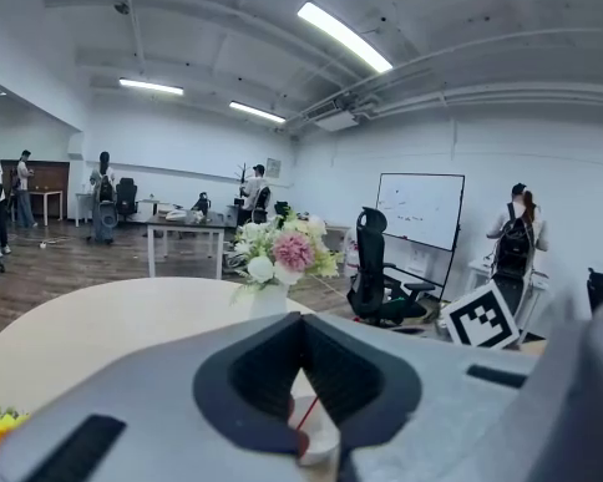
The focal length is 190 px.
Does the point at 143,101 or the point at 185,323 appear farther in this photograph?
the point at 143,101

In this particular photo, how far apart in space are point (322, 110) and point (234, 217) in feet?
10.789

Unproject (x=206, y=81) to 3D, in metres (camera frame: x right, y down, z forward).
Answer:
(-1.805, -2.920, 2.544)

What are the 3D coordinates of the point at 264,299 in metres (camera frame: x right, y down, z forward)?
(-0.072, 0.116, 0.361)

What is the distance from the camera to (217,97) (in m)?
3.268

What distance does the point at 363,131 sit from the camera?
3237mm

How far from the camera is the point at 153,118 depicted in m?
2.956

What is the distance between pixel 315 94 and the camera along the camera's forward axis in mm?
3166

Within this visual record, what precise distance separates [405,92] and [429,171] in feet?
4.368

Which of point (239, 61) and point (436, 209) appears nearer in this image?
point (436, 209)

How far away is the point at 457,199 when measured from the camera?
1.688 metres

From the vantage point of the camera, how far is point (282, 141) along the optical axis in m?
4.867

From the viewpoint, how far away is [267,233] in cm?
32.4

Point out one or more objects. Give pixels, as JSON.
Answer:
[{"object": "cup", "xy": [315, 441]}]

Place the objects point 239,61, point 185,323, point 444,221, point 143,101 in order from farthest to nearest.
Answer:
point 143,101, point 239,61, point 444,221, point 185,323

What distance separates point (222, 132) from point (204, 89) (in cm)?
116.8

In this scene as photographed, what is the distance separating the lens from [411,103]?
6.619 feet

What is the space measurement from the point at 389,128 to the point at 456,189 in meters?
1.789
